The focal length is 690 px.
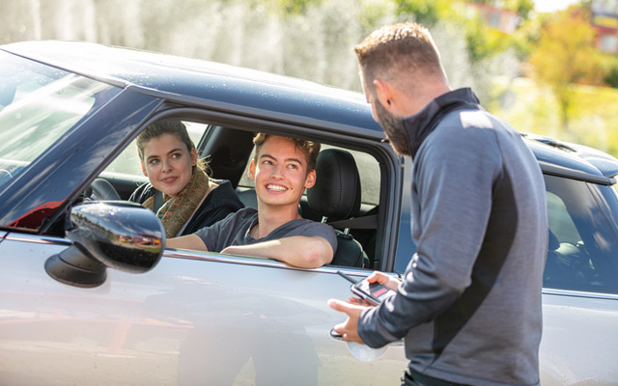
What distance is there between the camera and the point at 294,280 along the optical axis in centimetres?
222

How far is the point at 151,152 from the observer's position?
10.2 ft

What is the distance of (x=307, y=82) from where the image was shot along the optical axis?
9.50ft

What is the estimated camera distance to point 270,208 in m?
2.72

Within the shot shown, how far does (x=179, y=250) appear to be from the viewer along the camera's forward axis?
2164 mm

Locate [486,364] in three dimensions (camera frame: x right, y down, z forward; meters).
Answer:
(0.44, 0.43, 1.71)

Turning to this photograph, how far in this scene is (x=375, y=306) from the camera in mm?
1928

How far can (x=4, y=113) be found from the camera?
2387 millimetres

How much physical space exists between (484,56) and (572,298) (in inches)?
1498

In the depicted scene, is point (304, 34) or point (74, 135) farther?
point (304, 34)

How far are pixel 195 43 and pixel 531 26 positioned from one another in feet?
199

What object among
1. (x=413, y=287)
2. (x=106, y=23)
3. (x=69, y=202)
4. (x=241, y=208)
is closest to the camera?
(x=413, y=287)

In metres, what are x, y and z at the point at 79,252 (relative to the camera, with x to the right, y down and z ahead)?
(-0.64, 0.17, 1.93)

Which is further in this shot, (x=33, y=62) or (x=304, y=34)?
(x=304, y=34)

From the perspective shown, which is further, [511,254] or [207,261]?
[207,261]

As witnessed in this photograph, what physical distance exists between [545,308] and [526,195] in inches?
37.8

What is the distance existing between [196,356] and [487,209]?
3.31 feet

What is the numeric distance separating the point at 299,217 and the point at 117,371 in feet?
3.49

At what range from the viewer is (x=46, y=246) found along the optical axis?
200cm

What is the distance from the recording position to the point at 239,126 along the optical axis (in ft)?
7.64

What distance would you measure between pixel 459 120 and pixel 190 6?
23431mm

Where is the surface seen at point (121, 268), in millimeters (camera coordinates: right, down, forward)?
(-492, 198, 1805)

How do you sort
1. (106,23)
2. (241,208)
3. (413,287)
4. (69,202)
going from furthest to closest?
(106,23)
(241,208)
(69,202)
(413,287)
